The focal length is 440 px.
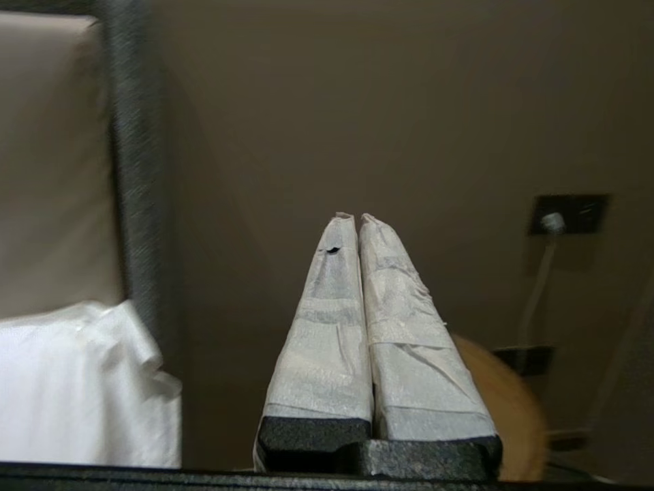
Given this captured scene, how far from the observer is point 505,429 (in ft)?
2.117

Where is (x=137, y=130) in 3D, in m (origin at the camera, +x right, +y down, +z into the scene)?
(-0.237, -0.144, 0.548)

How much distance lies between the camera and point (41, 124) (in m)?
0.533

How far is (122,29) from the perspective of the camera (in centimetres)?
52.5

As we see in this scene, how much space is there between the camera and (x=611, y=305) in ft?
3.685

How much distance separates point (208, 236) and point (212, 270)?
73mm

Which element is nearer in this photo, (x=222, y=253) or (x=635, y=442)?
(x=222, y=253)

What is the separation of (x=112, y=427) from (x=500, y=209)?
805mm

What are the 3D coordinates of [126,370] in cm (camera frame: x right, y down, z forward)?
(-26.0, 16.2, 56.1)

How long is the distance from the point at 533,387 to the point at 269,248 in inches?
32.72

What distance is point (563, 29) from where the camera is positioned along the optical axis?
80.3 centimetres

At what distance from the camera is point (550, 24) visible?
79.4 cm

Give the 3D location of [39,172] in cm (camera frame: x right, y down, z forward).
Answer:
(-36.7, -9.2, 55.0)

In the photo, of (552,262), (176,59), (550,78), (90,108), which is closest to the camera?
(90,108)

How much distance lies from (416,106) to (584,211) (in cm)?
47.2

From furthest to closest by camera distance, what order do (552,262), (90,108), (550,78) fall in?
(552,262), (550,78), (90,108)

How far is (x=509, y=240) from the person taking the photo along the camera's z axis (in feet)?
3.198

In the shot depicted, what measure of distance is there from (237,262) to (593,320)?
91.2cm

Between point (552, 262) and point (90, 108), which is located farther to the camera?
point (552, 262)

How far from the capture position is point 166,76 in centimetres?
70.3

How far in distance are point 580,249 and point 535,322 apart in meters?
0.204

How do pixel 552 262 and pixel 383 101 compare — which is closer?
pixel 383 101

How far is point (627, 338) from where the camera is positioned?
118.6 cm
